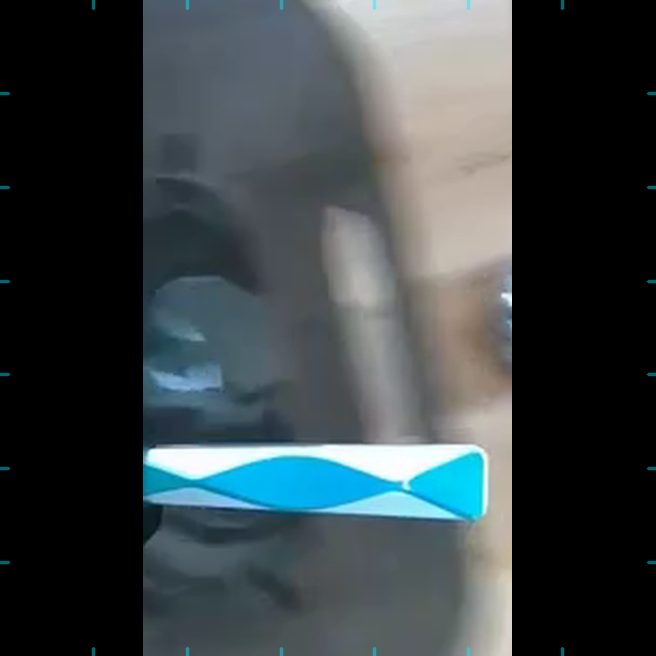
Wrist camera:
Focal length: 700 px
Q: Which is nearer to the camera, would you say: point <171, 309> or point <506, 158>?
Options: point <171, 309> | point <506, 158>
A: point <171, 309>
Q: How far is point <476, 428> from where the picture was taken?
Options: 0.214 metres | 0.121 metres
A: 0.214 metres
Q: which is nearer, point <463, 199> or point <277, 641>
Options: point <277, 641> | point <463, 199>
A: point <277, 641>
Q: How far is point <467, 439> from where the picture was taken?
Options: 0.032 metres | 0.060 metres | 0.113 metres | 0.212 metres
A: 0.212 metres
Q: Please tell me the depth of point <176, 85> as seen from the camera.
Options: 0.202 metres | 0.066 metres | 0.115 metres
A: 0.202 metres
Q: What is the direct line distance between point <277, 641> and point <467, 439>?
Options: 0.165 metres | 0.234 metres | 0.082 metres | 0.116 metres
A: 0.082 metres
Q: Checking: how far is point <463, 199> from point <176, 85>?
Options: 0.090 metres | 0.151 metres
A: 0.090 metres
